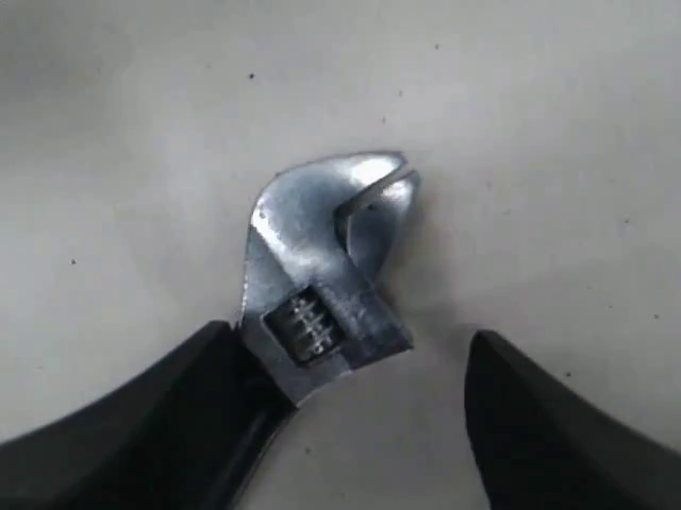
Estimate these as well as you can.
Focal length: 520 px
**Question:** Estimate the camera's range to the spot at pixel (x=544, y=34). Report lengths in inches. Return JSON.
**Answer:** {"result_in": 4.9}

**Question:** depth from camera for the adjustable wrench seen at (x=320, y=276)
Report lengths in inches. Return JSON.
**Answer:** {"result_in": 4.5}

**Question:** Next, the distance between the spot at pixel (x=19, y=32) and the adjustable wrench seen at (x=320, y=276). Report lengths in inches. Return JSON.
**Answer:** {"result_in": 3.8}

**Question:** The spot at pixel (x=260, y=85) to the spot at pixel (x=544, y=34), how far? Report lengths in inches. Return JSON.
**Answer:** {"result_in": 2.7}

**Question:** camera to the spot at pixel (x=630, y=190) distance pls
Report lengths in inches. Return JSON.
**Answer:** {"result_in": 5.0}

**Question:** If I'm looking through this camera, how far away is the spot at pixel (x=273, y=301)? Report lengths in inches. Return JSON.
**Answer:** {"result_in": 4.6}

**Question:** Tell me the distance from the viewpoint to the spot at pixel (x=358, y=171). Report lengths in inches. Return JSON.
**Answer:** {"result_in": 4.6}

**Question:** The spot at pixel (x=559, y=35) — depth? Report lengths in inches. Return JSON.
**Answer:** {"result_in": 4.9}

